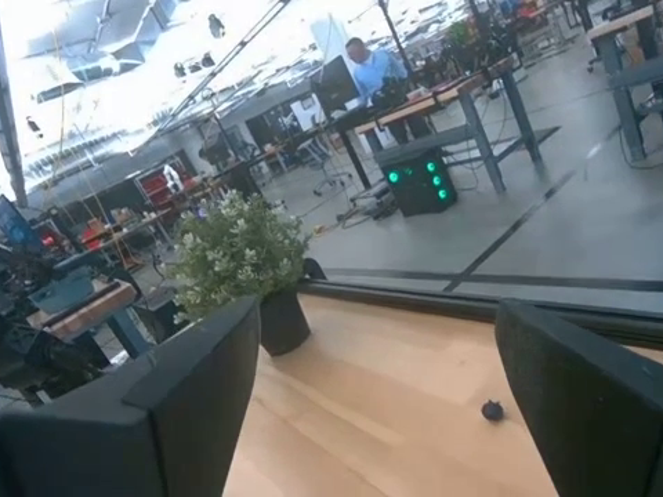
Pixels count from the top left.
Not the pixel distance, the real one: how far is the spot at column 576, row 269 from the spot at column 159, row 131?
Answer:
About 3.2 m.
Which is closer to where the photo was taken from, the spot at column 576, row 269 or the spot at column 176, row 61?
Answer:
The spot at column 576, row 269.
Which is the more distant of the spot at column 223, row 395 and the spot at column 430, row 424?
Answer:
The spot at column 430, row 424.
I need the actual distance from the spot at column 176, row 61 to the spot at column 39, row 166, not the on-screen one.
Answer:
About 1.4 m.
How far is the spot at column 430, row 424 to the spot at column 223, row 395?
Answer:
About 0.3 m.
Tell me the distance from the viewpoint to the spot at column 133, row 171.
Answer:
About 3.7 m.
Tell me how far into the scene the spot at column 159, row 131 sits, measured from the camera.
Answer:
About 3.7 m.
